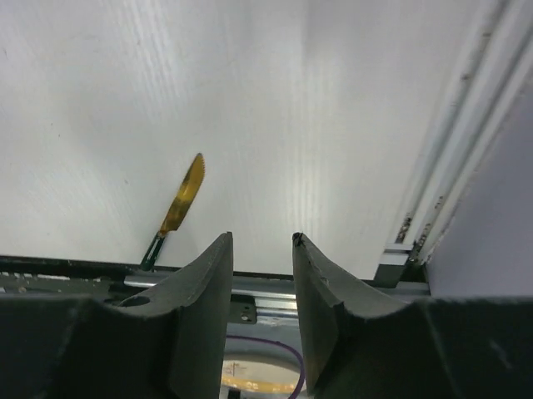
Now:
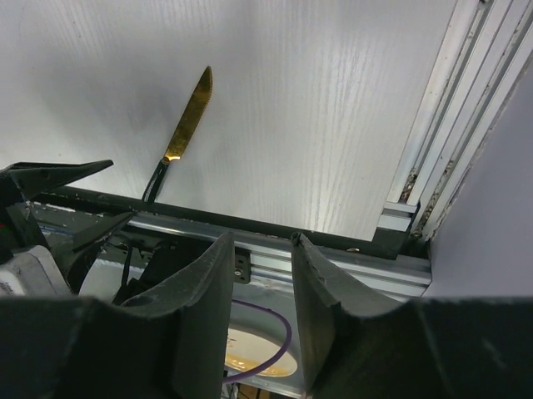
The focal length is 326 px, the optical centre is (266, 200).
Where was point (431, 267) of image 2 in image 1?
[430, 289]
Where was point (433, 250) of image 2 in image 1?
[430, 274]
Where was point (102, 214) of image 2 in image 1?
[98, 279]
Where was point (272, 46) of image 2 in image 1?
[264, 134]
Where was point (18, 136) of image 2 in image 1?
[1, 222]
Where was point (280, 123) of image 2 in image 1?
[276, 195]
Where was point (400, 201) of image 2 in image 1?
[398, 241]
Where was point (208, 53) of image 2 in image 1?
[198, 143]
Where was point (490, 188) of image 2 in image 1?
[482, 228]
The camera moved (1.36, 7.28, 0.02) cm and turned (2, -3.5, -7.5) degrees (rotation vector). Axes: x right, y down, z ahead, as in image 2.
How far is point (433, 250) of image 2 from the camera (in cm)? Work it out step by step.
Match in image 1: (430, 274)
Lens distortion: small
With the camera's turn undone = (430, 274) rotated by (-2, 3.5, 7.5) degrees = (445, 312)
Parallax in y = 312 - 250 = 62 px
Pixels from centre = 312 - 200 = 112 px
Depth = (focal length * move down - pixels from centre * move ahead) / parallax = (326 * 7.28 - 112 * 0.02) / 62 = (2373.28 - 2.24) / 62 = 2371.04 / 62 = 38.2 cm
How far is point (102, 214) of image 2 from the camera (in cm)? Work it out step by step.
Match in image 1: (98, 279)
Lens distortion: small
With the camera's turn undone = (98, 279) rotated by (-2, 3.5, 7.5) degrees = (112, 268)
Parallax in y = 268 - 214 = 54 px
Pixels from centre = 268 - 200 = 68 px
Depth = (focal length * move down - pixels from centre * move ahead) / parallax = (326 * 7.28 - 68 * 0.02) / 54 = (2373.28 - 1.36) / 54 = 2371.92 / 54 = 43.9 cm
